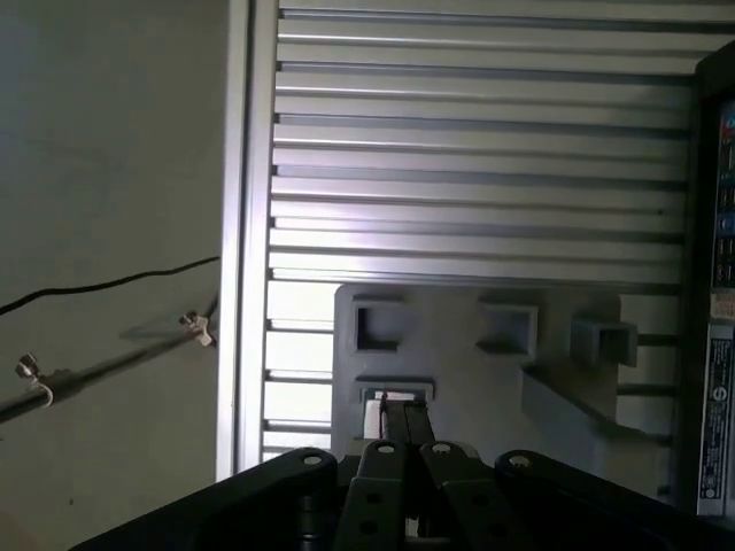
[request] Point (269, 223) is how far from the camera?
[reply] 35.1 cm
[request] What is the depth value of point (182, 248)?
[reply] 118.6 cm
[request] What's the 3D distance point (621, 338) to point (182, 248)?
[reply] 110.6 cm
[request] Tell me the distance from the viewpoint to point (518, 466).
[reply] 10.9 cm
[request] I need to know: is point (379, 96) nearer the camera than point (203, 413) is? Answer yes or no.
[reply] Yes
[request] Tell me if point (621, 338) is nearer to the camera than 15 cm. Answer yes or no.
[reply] No
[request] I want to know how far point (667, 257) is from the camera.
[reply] 34.5 cm
